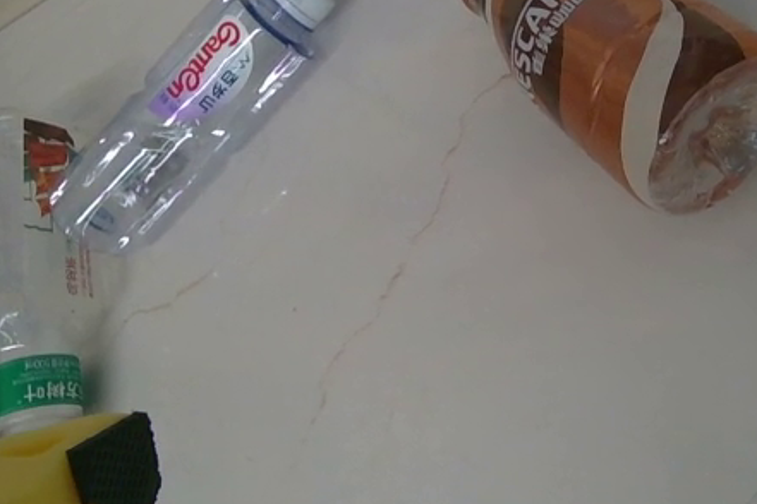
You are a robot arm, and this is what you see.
Looking at this photo, what's the depth of the Ganten bottle seen at [187, 115], in centimeters?
32.3

What horizontal-and-vertical displacement aligns the gripper with the brown bottle seen at [632, 83], in centimeters? Positive means right and down.
(4.2, -2.0)

Which way should the end effector shift to line up with the green-cap bottle seen at [14, 282], left or right?
left

From the fingertips, how far forward (along the gripper axis) is the brown bottle seen at [632, 83], in centimeters?
11.5

Give the horizontal offset in the image from the fingertips to the Ganten bottle seen at [187, 115]. Report lengths in centimeters. Positive means right.
-14.1

Tell me whether the jaws would still fall short of the green-cap bottle seen at [14, 282] once pushed 10 cm along their axis. Return a boolean.
True

